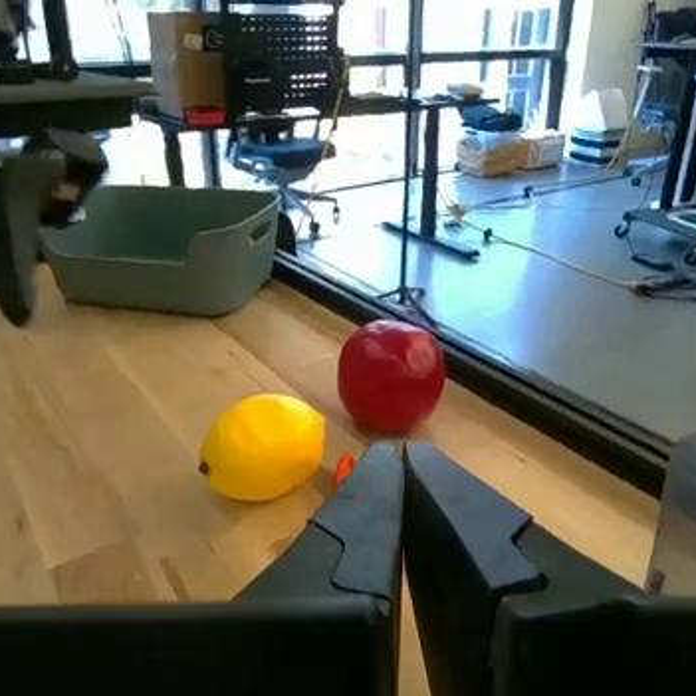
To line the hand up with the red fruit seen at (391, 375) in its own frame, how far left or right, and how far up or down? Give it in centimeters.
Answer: Move 1.3 cm to the right and 8.4 cm down.
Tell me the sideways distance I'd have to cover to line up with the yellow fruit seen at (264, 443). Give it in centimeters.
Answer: 5.3 cm to the left, more or less.
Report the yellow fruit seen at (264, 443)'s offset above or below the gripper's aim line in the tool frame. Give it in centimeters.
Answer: Go 9.5 cm down.
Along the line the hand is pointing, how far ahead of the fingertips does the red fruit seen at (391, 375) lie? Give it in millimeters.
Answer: Something like 246 mm.
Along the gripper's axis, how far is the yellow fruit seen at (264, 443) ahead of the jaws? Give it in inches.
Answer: Looks like 7.3 in.
